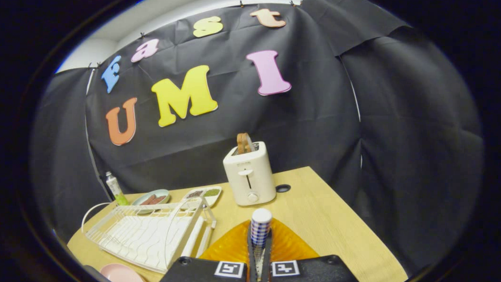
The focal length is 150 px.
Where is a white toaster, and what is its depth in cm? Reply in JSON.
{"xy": [247, 166], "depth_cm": 38.9}
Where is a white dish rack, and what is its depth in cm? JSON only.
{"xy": [148, 238], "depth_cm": 27.1}
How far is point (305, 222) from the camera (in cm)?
29.0
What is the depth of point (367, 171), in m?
0.683
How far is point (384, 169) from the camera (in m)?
0.553
